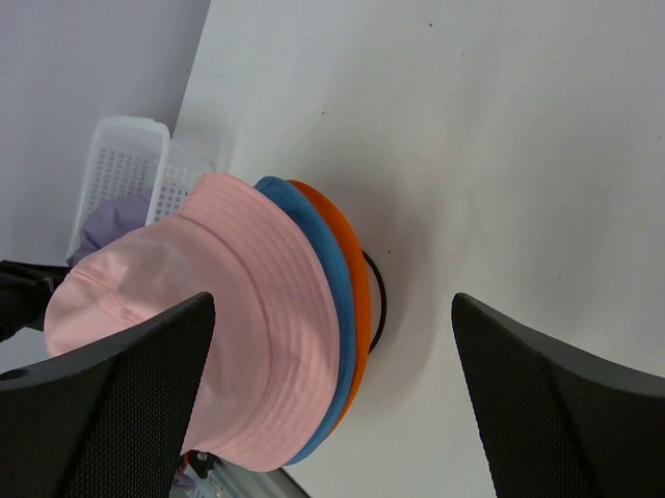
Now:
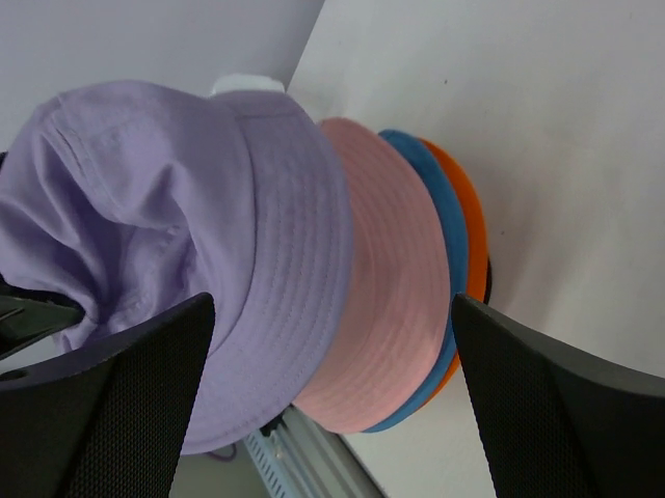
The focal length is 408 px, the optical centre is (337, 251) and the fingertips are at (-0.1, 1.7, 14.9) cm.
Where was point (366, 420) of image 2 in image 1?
[282, 456]
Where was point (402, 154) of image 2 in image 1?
[281, 202]
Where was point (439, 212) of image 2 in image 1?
[320, 256]
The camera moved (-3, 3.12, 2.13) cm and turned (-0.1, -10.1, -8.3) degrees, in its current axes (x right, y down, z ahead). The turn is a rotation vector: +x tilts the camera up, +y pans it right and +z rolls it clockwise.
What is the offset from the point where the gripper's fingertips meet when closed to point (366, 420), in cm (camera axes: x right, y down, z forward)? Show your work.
Match in image 1: (282, 456)
Lens distortion: small
Corrected for the turn = (282, 456) rotated by (0.1, 10.1, 8.3) degrees = (326, 447)
Disparity in x = 326 − 366 = -40 px
Pixels from centre = 326 − 337 = -11 px
Depth = (focal length × move right − pixels from centre × move ahead) / disparity = (408 × (-3) − (-11) × 2.13) / (-40) = (-1224 − (-23.43)) / (-40) = -1200.57 / (-40) = 30.0 cm
Right of the camera = (x − centre x) × depth / focal length = (366 − 337) × 30.0 / 408 = 2.1 cm
Down from the camera = (y − centre y) × depth / focal length = (420 − 251) × 30.0 / 408 = 12.4 cm
Offset = (right, down, depth) − fingertips = (2.1, 12.4, 30.0) − (-0.1, 1.7, 14.9) = (2.2, 10.7, 15.1) cm
Would the fingertips close on that exact spot? no
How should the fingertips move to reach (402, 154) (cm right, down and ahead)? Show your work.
Match in image 1: (281, 202)
Lens distortion: small
Corrected for the turn = (281, 202) rotated by (0.1, 10.1, 8.3) degrees = (361, 199)
Disparity in y = 199 − 154 = 45 px
Pixels from centre = 199 − 251 = -52 px
Depth = (focal length × move down − pixels from centre × move ahead) / disparity = (408 × 3.12 − (-52) × 2.13) / 45 = (1272.96 − (-110.76)) / 45 = 1383.72 / 45 = 30.7 cm
Right of the camera = (x − centre x) × depth / focal length = (402 − 337) × 30.7 / 408 = 4.9 cm
Down from the camera = (y − centre y) × depth / focal length = (154 − 251) × 30.7 / 408 = -7.3 cm
Offset = (right, down, depth) − fingertips = (4.9, -7.3, 30.7) − (-0.1, 1.7, 14.9) = (5.0, -9.0, 15.8) cm
Would the fingertips close on that exact spot? no
